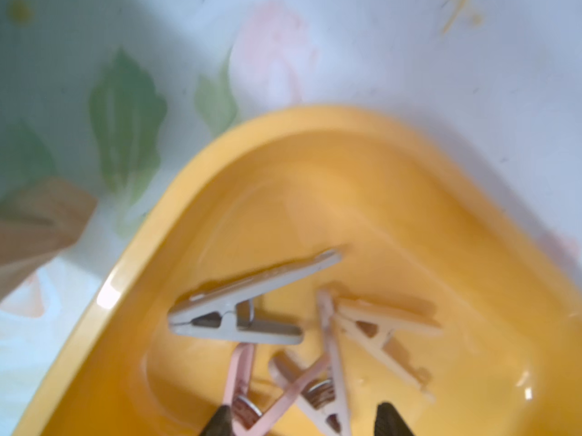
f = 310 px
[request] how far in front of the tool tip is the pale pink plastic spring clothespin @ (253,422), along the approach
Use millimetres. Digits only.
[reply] 30
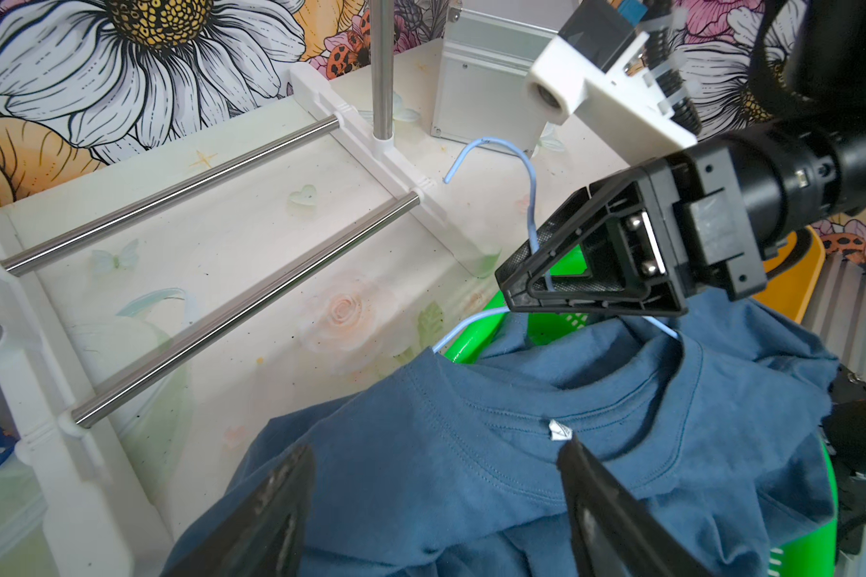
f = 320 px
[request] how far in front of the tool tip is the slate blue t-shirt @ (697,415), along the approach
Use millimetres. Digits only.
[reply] 95
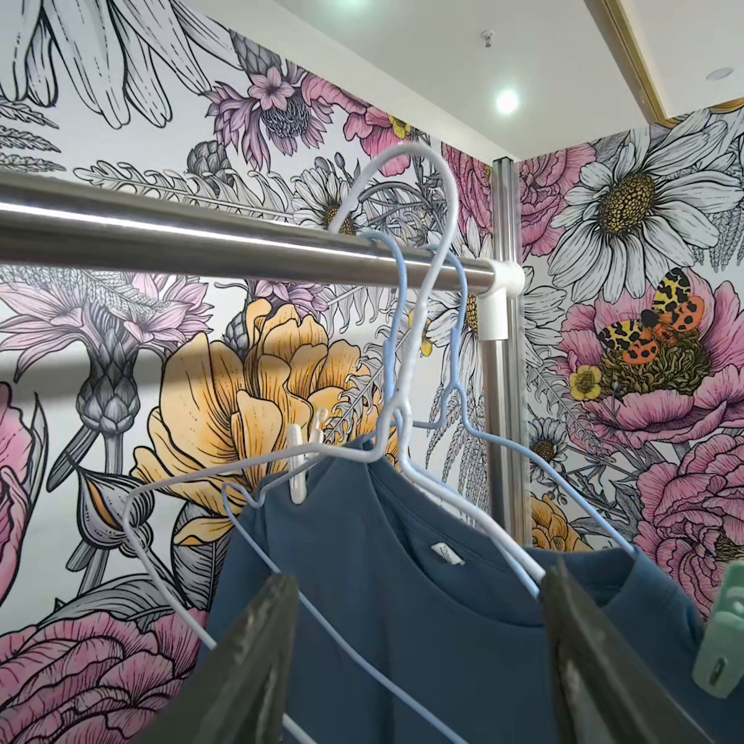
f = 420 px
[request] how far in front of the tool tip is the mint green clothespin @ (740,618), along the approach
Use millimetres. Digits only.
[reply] 31
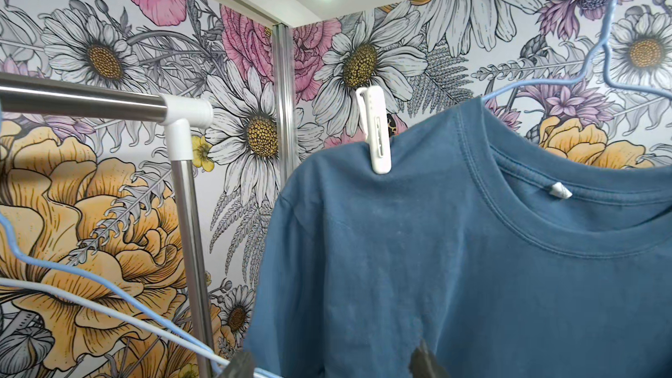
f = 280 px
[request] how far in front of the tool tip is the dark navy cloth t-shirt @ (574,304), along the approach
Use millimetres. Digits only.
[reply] 93
